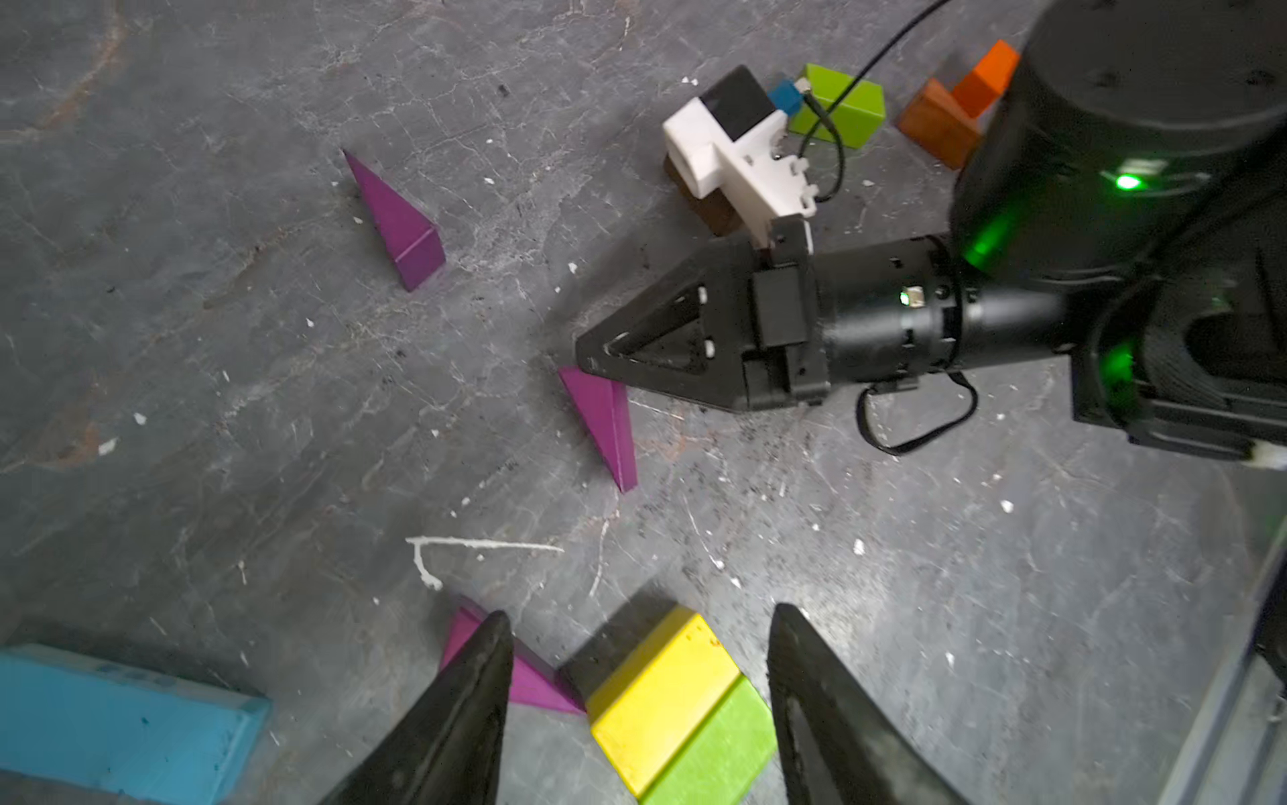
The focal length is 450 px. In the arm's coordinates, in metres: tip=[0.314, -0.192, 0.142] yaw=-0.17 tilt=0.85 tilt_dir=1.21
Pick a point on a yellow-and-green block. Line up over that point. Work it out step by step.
Yellow-and-green block: at (669, 695)
Spot straight below the gripper: (587, 600)
Gap right in the image ≈ 0.032 m
Gap up in the image ≈ -0.032 m
Image right, in the arm's axes = (cos(yaw), sin(yaw)) = (cos(-0.17), sin(-0.17)) = (0.986, -0.169)
Image up, in the arm's axes = (-sin(yaw), cos(yaw)) = (0.169, 0.986)
Move = gap right * image right + gap up * image up = 0.032 * (0.986, -0.169) + (-0.032) * (0.169, 0.986) = (0.026, -0.037) m
Target = tip + move = (0.314, -0.192) + (0.026, -0.037) = (0.340, -0.229) m
Distance to move = sqrt(0.026^2 + (-0.037)^2) = 0.045 m
Lined up to begin with (within 0.02 m)? 0.045 >= 0.02, so no
